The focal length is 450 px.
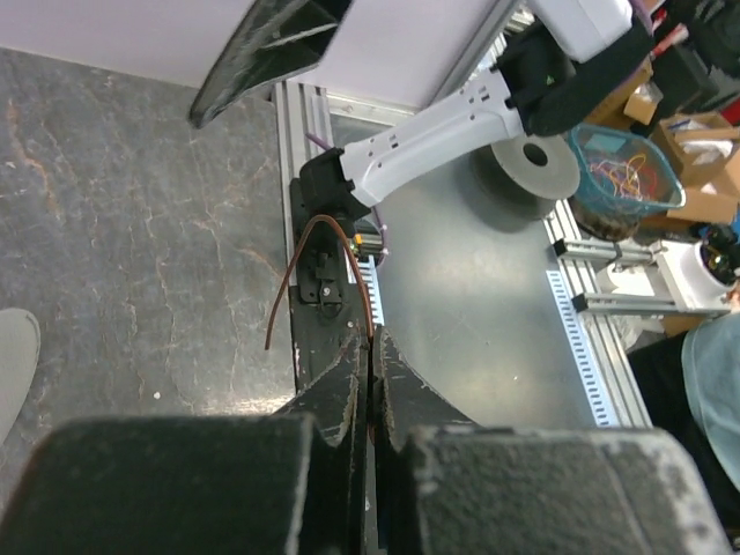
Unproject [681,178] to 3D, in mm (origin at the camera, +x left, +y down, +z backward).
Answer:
(-1477, -485, -2178)

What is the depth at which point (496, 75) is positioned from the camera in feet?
1.377

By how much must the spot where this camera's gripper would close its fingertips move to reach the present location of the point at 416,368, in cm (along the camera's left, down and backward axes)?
(-5.6, 10.3, -46.9)

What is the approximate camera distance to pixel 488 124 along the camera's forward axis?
16.99 inches

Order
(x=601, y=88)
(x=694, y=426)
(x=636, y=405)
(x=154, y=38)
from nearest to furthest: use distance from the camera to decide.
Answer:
(x=601, y=88) < (x=154, y=38) < (x=636, y=405) < (x=694, y=426)

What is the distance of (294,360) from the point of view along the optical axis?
0.557 meters

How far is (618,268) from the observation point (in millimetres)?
885

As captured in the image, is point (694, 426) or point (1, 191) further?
point (694, 426)

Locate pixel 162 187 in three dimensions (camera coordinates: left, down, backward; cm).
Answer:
(28.0, -11.8, -58.9)

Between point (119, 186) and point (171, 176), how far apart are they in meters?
0.065

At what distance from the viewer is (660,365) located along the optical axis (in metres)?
0.961

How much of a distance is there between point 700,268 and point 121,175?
3.263 feet

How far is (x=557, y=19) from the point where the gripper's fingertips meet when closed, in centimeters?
33.5

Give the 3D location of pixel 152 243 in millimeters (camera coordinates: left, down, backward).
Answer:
(274, -43, -549)

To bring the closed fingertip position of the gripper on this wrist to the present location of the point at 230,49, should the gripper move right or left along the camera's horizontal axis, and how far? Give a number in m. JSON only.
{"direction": "left", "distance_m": 0.052}

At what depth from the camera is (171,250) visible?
0.556 m

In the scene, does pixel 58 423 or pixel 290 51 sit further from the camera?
pixel 58 423

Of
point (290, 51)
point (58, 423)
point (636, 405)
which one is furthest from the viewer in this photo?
point (636, 405)

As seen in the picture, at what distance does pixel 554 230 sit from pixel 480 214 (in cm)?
17.2

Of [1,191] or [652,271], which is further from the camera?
[652,271]

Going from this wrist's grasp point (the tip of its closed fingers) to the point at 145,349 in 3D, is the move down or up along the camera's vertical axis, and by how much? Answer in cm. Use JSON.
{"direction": "down", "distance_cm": 5.9}

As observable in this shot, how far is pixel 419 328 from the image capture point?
0.647 meters

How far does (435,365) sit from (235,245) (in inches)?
12.41

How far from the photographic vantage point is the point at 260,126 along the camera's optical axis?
0.701m

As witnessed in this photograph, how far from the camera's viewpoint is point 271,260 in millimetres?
605

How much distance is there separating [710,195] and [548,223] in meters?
2.006

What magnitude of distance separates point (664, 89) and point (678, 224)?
0.979m
